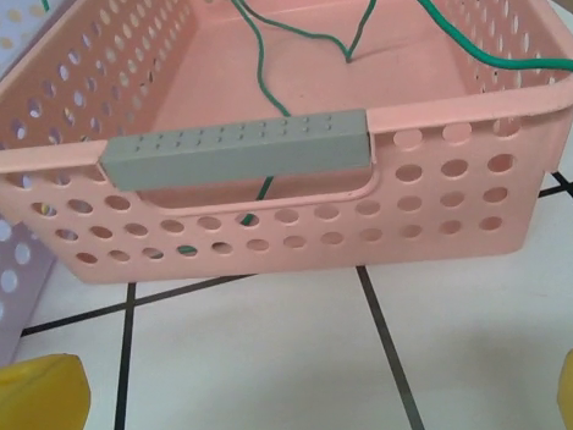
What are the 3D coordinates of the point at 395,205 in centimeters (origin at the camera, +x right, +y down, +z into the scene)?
(3.8, -0.3, 16.5)

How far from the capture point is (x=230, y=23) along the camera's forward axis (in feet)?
1.255

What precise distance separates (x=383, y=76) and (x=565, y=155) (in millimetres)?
117

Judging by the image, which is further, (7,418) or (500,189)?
(500,189)

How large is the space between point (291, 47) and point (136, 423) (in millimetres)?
262

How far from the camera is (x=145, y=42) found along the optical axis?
31.2cm

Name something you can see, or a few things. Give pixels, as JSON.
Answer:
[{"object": "cables", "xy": [496, 59]}]

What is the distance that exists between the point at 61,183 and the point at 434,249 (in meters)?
0.139

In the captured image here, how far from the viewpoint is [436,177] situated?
0.498 feet

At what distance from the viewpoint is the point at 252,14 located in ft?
1.149

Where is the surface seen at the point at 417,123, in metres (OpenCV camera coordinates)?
(0.036, -0.025, 0.130)

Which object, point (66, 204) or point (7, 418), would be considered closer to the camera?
point (7, 418)

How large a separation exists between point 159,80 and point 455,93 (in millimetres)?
188

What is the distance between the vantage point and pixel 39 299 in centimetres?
22.6

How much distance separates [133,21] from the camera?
30.2cm

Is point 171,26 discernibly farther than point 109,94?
Yes

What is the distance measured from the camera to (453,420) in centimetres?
15.2

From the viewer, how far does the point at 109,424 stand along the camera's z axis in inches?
6.93
